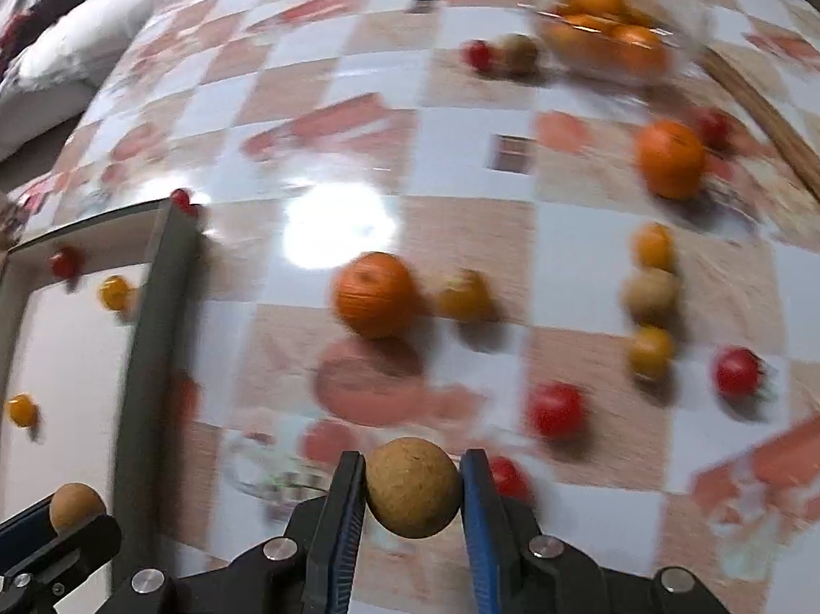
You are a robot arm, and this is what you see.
Operator: In a NumPy image array indexed as img[row, col] with row 0 at the top, is the row index of the larger orange @ (375, 289) smaller than that of the orange fruit @ (671, 152)?
Robot: No
Operator: Seen from the camera, which direction should I sweep my arm to get from the larger orange @ (375, 289) over to the orange fruit @ (671, 152): left or right?
Robot: Right
Operator: If a cursor that belongs on the larger orange @ (375, 289) sat on the orange fruit @ (671, 152) instead, which way would it be off, right or left?
Robot: Right
